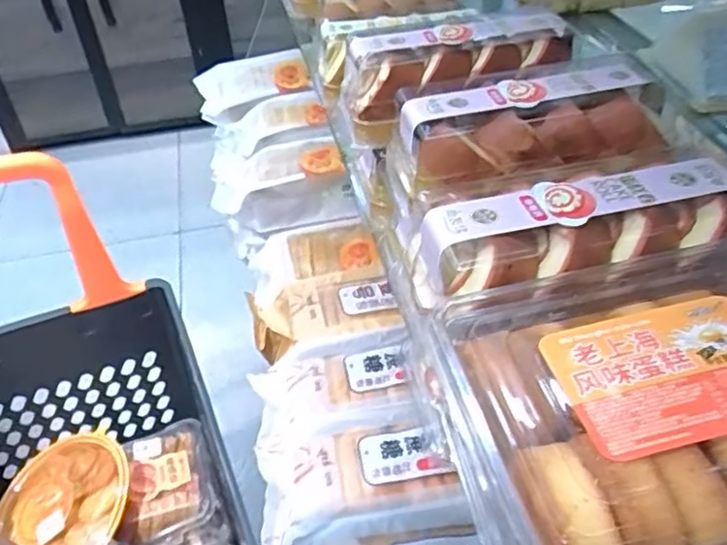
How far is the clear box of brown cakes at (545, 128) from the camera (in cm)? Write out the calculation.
Edges: (395, 154), (662, 98)
Physical size ≈ 19.6 cm
Size in the image = sqrt((662 - 395)^2 + (154 - 98)^2) = 273 px
Focal length ≈ 670 px
Depth = focal length * physical size / size in the image = 670 * 19.6 / 273 = 48.1 cm
